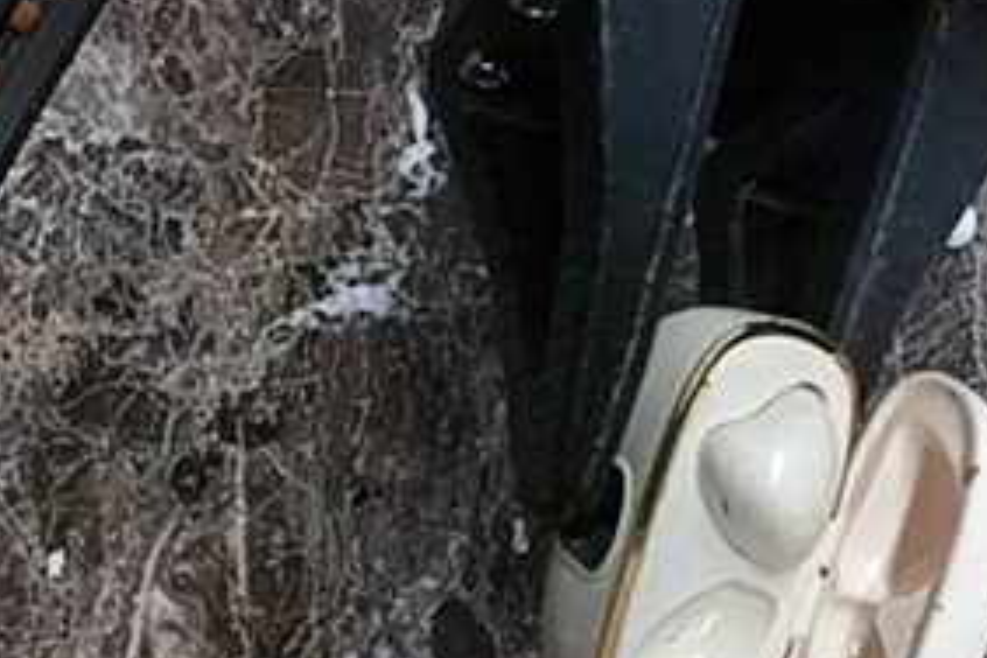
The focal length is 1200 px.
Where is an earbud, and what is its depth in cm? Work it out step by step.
Position in the image: (771, 460)
Edges: (770, 400), (770, 568)
Apparent size = 568 − 400 = 168 px
Physical size ≈ 1.8 cm
Distance = focal length × physical size ÷ apparent size = 1200 × 1.8 ÷ 168 = 12.9 cm
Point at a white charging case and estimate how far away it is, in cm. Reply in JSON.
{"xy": [796, 582], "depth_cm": 13.1}
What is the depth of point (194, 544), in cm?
22.8
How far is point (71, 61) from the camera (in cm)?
23.8
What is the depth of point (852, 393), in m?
0.130
